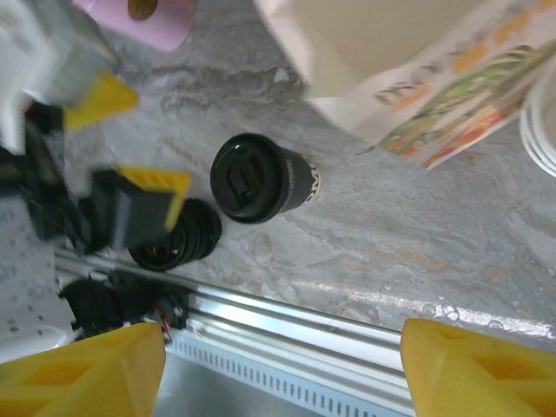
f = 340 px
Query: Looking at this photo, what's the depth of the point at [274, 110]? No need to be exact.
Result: Depth: 436 millimeters.
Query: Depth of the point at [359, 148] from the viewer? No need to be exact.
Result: Approximately 382 millimeters.
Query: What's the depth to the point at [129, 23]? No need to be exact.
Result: Looks like 445 millimeters.
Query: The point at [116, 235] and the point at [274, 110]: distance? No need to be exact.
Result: About 284 millimeters, straight-line.
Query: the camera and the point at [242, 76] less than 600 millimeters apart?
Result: Yes.
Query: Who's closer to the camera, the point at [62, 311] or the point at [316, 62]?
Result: Closer: the point at [316, 62]
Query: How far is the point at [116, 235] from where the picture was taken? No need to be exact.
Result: Looks like 210 millimeters.
